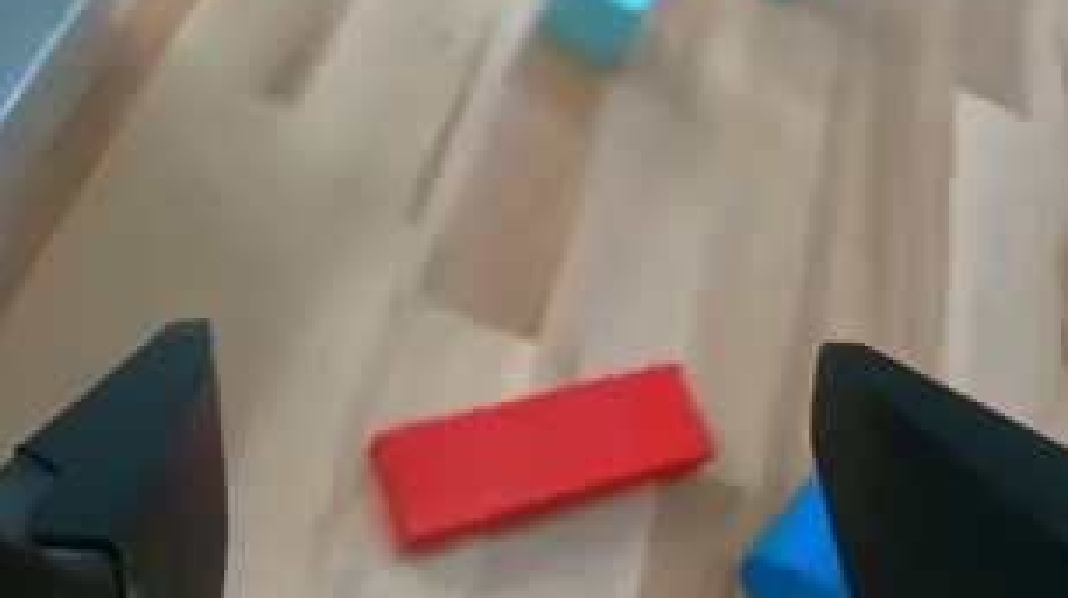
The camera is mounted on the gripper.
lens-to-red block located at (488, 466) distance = 29 cm
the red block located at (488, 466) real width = 3 cm
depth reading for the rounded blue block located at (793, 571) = 29 cm
